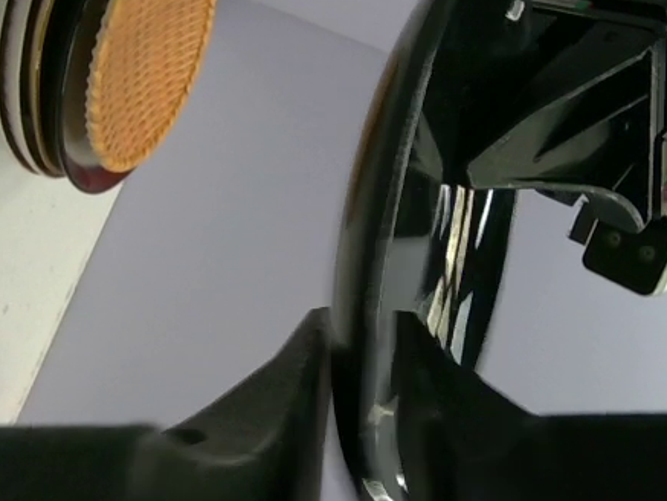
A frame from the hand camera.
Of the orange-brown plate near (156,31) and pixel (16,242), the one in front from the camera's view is the orange-brown plate near (156,31).
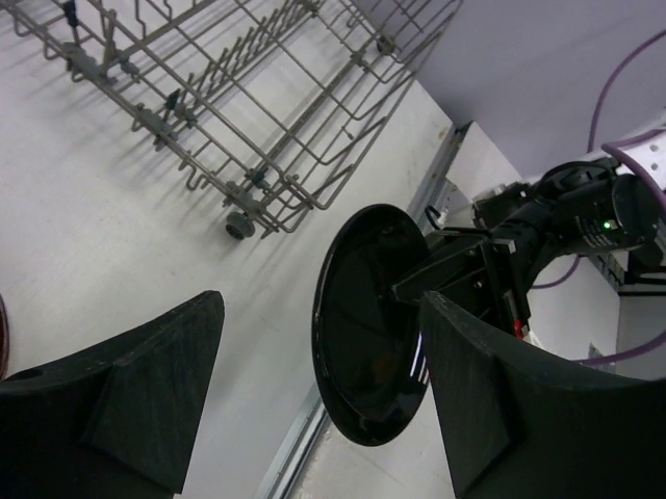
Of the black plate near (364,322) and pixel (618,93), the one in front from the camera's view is the black plate near (364,322).
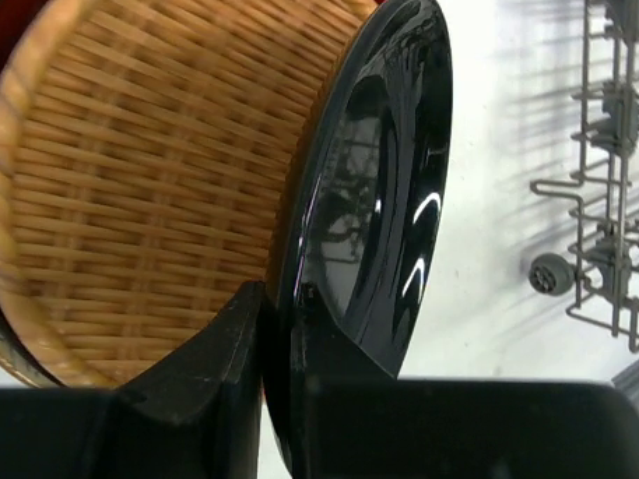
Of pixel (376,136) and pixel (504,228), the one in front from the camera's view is pixel (376,136).
